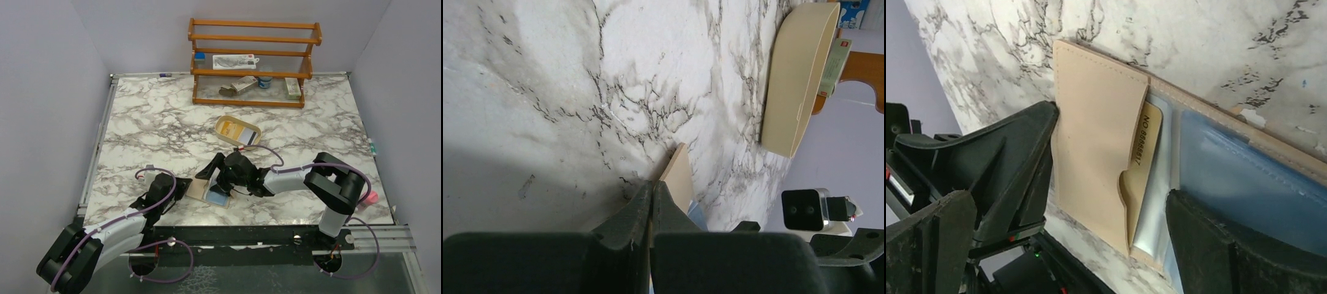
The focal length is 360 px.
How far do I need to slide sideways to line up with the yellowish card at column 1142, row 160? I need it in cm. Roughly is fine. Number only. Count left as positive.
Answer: -3
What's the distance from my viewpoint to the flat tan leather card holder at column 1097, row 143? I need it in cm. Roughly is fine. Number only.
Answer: 17
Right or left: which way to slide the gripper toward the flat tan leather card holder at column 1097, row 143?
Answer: right
